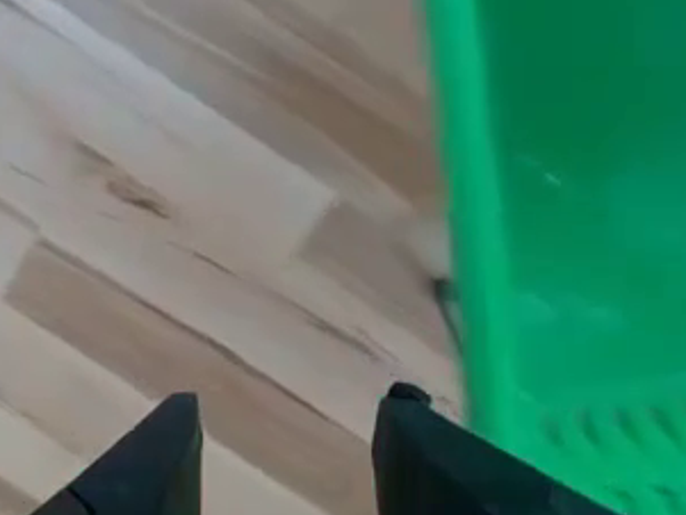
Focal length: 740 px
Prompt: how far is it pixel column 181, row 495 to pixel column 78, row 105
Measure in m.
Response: 0.271 m

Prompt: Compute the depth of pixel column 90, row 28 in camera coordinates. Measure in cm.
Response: 30.3 cm

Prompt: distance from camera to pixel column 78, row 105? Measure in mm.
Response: 311 mm

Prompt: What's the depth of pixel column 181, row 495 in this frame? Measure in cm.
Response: 7.5 cm

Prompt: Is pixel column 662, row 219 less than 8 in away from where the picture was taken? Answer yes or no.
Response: no

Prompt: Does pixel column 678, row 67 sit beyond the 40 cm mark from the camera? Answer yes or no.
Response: no

